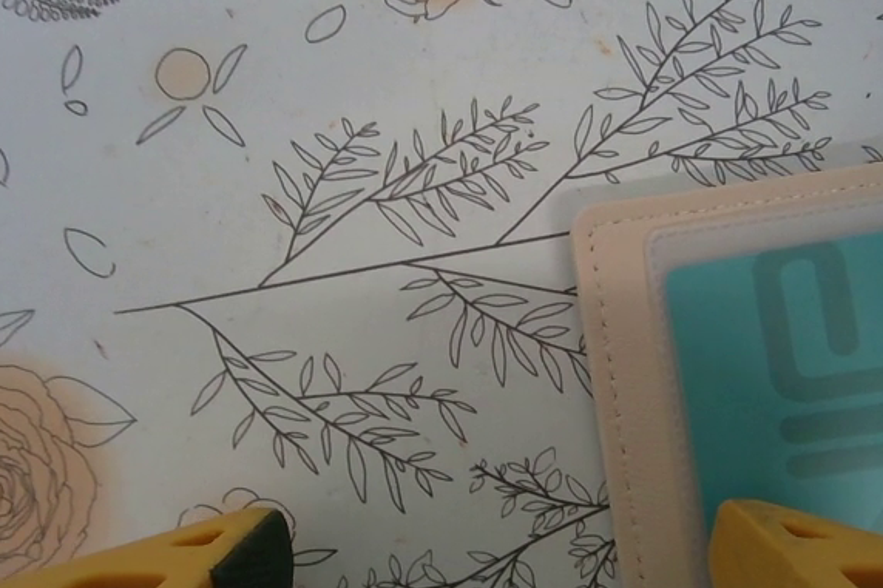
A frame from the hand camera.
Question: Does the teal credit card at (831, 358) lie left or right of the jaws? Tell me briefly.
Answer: With the gripper as reference, the teal credit card at (831, 358) sits to the right.

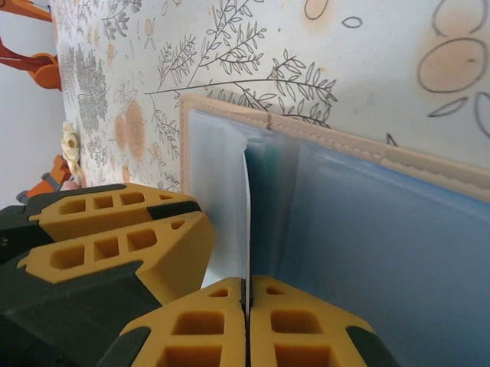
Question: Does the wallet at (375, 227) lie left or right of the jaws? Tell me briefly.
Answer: With the gripper as reference, the wallet at (375, 227) sits to the right.

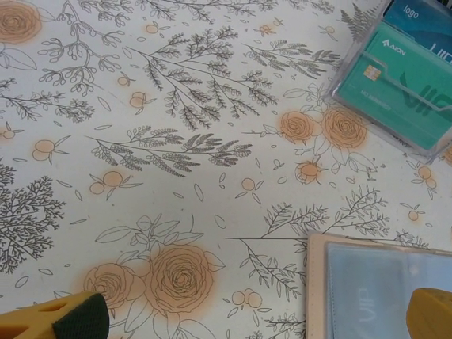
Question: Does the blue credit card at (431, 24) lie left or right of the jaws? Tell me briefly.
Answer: With the gripper as reference, the blue credit card at (431, 24) sits to the right.

